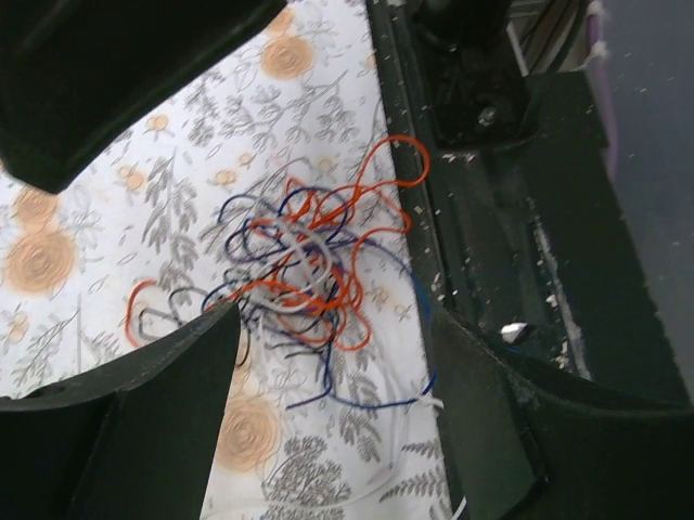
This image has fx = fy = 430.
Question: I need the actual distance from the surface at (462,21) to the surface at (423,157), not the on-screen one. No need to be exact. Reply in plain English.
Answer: A string stretched from the surface at (462,21) to the surface at (423,157) would measure 4 inches.

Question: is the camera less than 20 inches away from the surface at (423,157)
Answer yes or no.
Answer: Yes.

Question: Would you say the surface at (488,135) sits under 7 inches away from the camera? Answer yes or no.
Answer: No.

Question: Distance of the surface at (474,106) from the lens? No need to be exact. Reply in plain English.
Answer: In this image, the depth of the surface at (474,106) is roughly 12 inches.

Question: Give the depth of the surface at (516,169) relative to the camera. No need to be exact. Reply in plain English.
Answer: In this image, the depth of the surface at (516,169) is roughly 11 inches.

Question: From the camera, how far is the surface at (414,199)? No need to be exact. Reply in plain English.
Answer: Relative to the camera, the surface at (414,199) sits at a depth of 11 inches.

